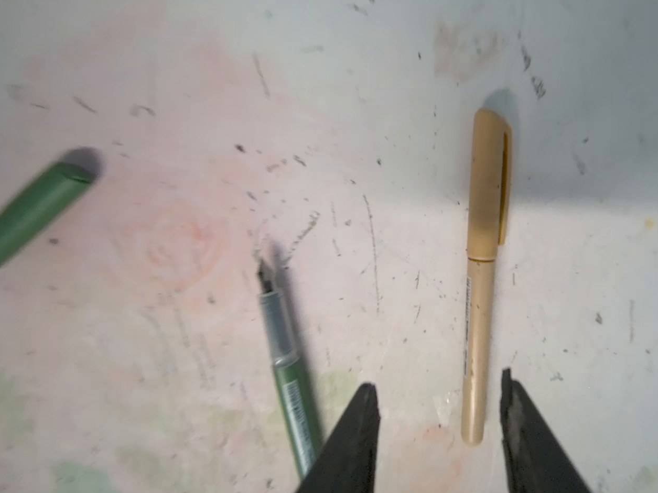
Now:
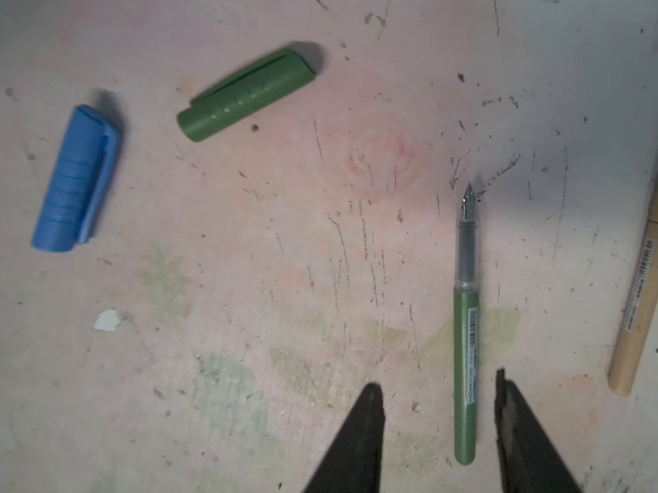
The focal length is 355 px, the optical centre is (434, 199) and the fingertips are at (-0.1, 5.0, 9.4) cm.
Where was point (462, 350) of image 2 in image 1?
[291, 425]
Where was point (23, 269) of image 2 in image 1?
out of view
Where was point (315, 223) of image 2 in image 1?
[131, 321]
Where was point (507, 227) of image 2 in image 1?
[321, 289]
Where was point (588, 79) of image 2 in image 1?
[372, 120]
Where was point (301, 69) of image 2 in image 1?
[67, 182]
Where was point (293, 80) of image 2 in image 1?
[67, 192]
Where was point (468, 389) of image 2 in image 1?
[304, 463]
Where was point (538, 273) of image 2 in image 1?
[365, 329]
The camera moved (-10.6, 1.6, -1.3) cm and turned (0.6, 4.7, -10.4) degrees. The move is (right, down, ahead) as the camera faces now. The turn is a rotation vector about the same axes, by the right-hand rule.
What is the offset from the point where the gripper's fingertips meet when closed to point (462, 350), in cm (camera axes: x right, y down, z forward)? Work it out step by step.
In image 1: (291, 425)
Lens distortion: small
Without the rotation = (291, 425) rotated by (-0.6, -4.7, 10.4) degrees = (214, 406)
Parallax in x = 214 − 462 = -248 px
Pixels from centre = 214 − 434 = -220 px
Depth = (focal length × move right − pixels from centre × move ahead) ÷ parallax = (355 × (-10.6) − (-220) × (-1.3)) ÷ (-248) = (-3763 − 286) ÷ (-248) = -4049 ÷ (-248) = 16.3 cm
Right of the camera ≈ 1.3 cm
Down from the camera ≈ 6.5 cm
From the fingertips = (right, down, depth) − fingertips = (1.3, 6.5, 16.3) − (-0.1, 5.0, 9.4) = (1.4, 1.5, 6.9) cm
If I closed now, would that point be between the fingertips? no
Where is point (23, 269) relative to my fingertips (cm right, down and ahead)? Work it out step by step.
In image 1: out of view, so can't triangulate
Depth ≈ 15.7 cm
Right of the camera ≈ -18.3 cm
Down from the camera ≈ 2.9 cm
From the fingertips = (right, down, depth) − fingertips = (-18.3, 2.9, 15.7) − (-0.1, 5.0, 9.4) = (-18.2, -2.1, 6.3) cm
If I closed now, would that point be between the fingertips? no
